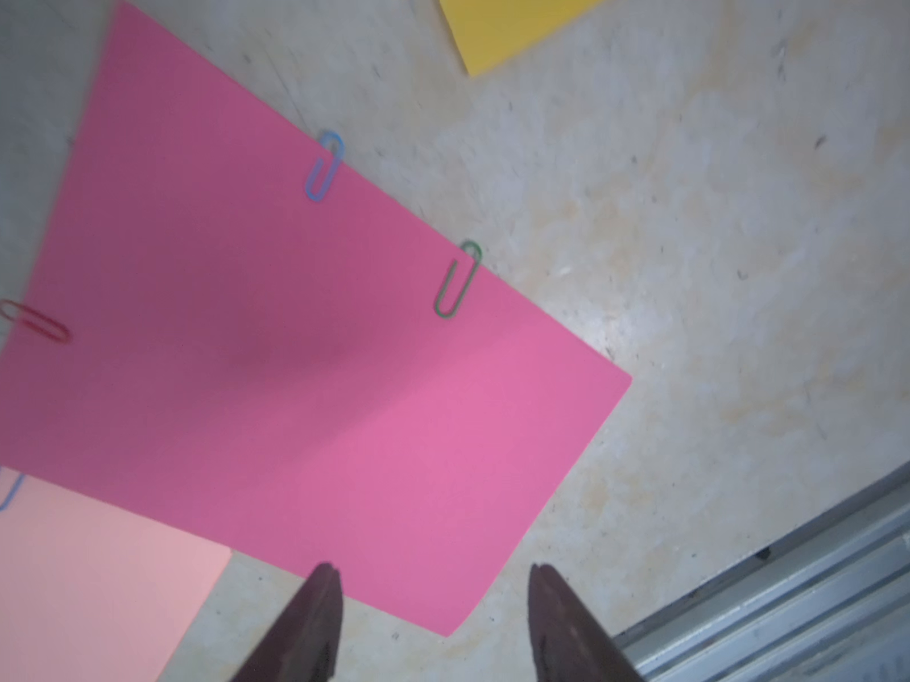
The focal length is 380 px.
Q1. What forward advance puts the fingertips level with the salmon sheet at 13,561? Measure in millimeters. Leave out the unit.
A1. 37

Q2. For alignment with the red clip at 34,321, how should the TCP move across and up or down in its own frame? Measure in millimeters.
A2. left: 129, up: 42

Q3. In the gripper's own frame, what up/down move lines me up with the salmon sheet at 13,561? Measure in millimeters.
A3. down: 43

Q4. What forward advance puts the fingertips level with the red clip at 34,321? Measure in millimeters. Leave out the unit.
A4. 56

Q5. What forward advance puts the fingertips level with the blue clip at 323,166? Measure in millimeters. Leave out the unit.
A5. 76

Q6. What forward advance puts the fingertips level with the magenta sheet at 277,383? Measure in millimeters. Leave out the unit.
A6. 61

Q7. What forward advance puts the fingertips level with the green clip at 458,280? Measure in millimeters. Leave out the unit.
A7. 75

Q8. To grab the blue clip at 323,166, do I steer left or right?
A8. left

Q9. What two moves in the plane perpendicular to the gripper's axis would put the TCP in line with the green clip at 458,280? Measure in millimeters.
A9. right: 13, up: 50

